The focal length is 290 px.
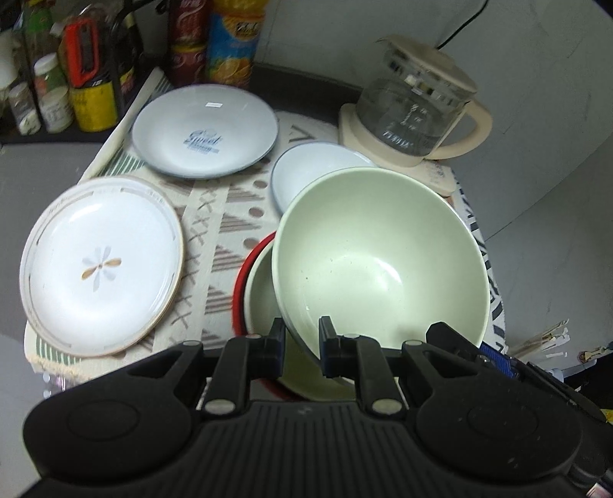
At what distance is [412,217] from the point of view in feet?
0.62

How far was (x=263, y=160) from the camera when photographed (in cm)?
36.9

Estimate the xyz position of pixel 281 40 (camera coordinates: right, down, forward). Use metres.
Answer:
(-0.038, -0.370, 0.383)

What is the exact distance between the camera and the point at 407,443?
4.7cm

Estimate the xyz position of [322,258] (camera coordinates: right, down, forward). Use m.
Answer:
(0.013, 0.002, 0.190)

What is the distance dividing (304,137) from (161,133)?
214mm

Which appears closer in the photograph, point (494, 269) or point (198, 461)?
point (198, 461)

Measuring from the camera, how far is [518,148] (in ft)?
1.81

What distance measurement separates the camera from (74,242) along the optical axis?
0.24 meters

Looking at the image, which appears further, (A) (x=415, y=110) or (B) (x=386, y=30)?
(B) (x=386, y=30)

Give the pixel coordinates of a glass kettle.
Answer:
(414, 104)

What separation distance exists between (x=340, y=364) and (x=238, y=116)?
38.5 centimetres

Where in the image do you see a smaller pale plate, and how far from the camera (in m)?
(307, 169), 0.365 m

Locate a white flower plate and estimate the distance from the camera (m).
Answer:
(100, 264), 0.242 m

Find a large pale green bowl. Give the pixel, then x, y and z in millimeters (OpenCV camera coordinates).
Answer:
(376,249), at (53, -5, 204)

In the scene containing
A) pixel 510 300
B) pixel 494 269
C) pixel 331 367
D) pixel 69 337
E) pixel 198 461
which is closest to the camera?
pixel 198 461

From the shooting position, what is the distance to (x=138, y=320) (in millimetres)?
226

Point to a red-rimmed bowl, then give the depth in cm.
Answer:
(240, 284), 20.3 cm

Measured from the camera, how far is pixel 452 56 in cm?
37.7

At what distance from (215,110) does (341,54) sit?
247mm

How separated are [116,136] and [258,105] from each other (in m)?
0.21

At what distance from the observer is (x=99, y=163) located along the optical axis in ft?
0.90
